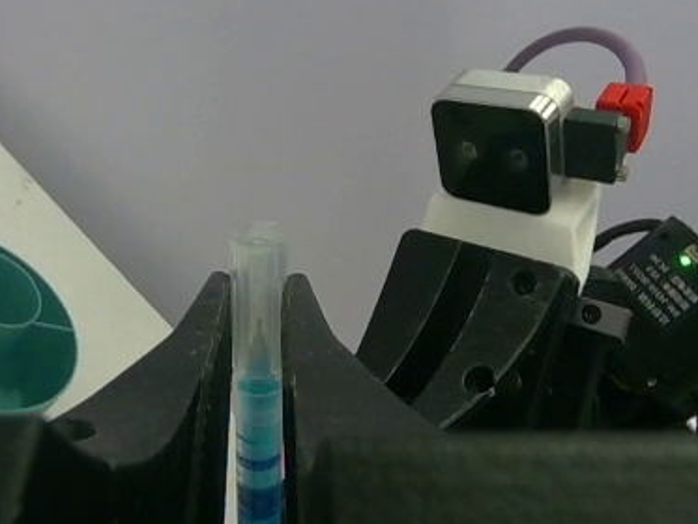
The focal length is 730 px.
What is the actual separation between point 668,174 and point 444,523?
0.72m

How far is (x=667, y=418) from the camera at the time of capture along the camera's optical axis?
314 millimetres

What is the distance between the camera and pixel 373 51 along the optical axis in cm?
71.4

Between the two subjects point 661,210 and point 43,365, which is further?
point 661,210

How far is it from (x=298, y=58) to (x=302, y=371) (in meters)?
0.68

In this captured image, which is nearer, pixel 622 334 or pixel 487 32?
pixel 622 334

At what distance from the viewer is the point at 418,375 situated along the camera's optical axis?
0.730 ft

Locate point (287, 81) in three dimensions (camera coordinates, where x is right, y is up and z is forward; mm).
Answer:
(-64, 186, 738)

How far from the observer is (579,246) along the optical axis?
0.796 feet

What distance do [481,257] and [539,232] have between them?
2.5 cm

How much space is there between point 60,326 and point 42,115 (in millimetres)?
401

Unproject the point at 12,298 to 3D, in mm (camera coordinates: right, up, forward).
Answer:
(-220, -24, 463)

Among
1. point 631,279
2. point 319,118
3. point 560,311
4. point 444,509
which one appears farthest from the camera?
point 319,118

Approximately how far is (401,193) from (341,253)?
0.294 feet

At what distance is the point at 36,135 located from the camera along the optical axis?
0.81 metres

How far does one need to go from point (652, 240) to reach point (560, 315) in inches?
3.72

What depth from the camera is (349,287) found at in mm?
775

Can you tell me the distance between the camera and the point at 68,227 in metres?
0.75

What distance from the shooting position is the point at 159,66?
76.1 centimetres

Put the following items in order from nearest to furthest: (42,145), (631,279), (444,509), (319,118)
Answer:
(444,509) < (631,279) < (319,118) < (42,145)

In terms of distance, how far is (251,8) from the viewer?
2.388 feet

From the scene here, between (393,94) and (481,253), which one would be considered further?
(393,94)

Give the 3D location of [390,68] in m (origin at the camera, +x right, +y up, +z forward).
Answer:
(0.040, 0.191, 0.714)
